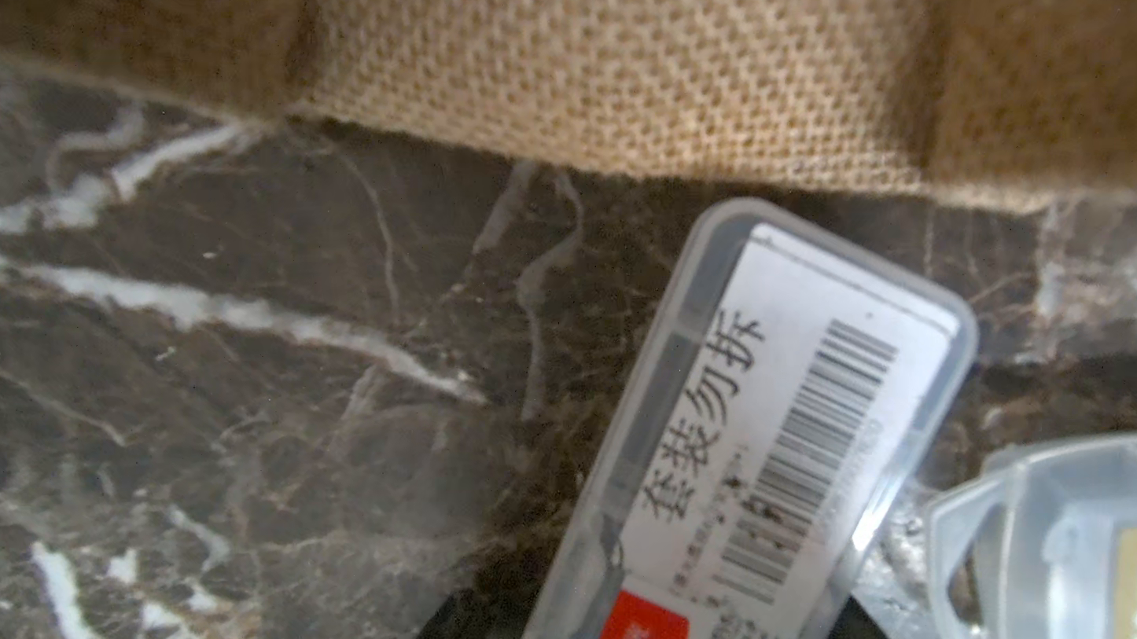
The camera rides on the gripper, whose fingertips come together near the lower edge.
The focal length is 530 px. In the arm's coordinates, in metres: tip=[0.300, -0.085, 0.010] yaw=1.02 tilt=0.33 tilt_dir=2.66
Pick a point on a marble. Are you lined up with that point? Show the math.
Marble: at (263, 357)
Spot straight below the gripper: (643, 619)
Error right in the picture ~ -0.066 m
Error up in the picture ~ 0.045 m
Picture right, in the arm's axes = (cos(yaw), sin(yaw)) = (cos(1.02), sin(1.02)) = (0.523, 0.852)
Picture up, in the arm's axes = (-sin(yaw), cos(yaw)) = (-0.852, 0.523)
Move = error right * picture right + error up * picture up = -0.066 * (0.523, 0.852) + 0.045 * (-0.852, 0.523) = (-0.073, -0.033) m
New position = tip + move = (0.300, -0.085) + (-0.073, -0.033) = (0.227, -0.118) m
Length of the move = sqrt((-0.073)**2 + (-0.033)**2) = 0.080 m
Lined up (within 0.02 m)? 0.080 >= 0.02, so no
